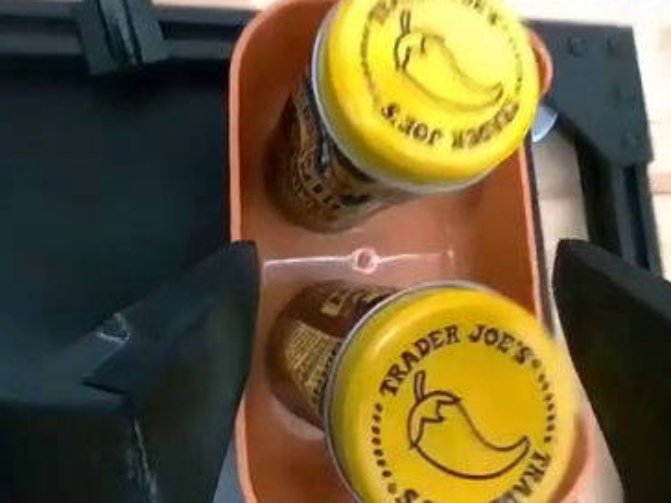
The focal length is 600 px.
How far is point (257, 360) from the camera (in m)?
0.21
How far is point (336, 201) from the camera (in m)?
0.17
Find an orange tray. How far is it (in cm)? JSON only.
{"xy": [450, 236], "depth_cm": 23.2}
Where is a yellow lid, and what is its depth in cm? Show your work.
Pixel: (450, 415)
Endpoints: (330, 396), (574, 396)
Size in pixels = 574 - 330 = 244 px
Actual size: about 4.9 cm
Distance = focal length * actual size / size in pixels = 600 * 4.9 / 244 = 12.0 cm
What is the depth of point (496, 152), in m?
0.13
